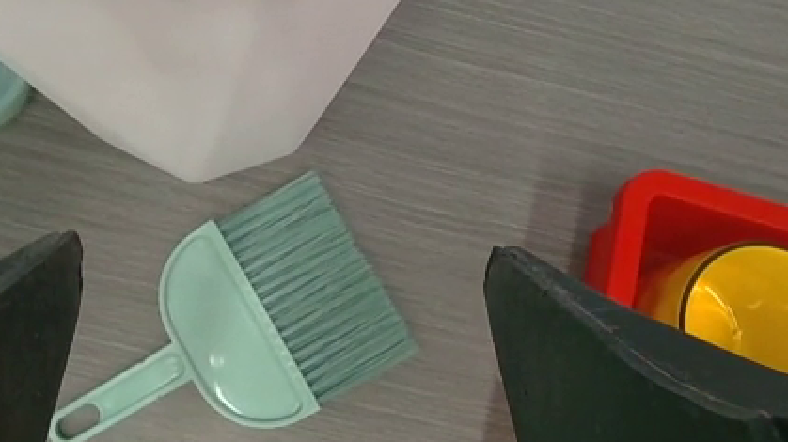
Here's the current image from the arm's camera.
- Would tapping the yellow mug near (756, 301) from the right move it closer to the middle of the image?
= yes
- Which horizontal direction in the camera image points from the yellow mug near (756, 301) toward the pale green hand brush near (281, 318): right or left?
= left
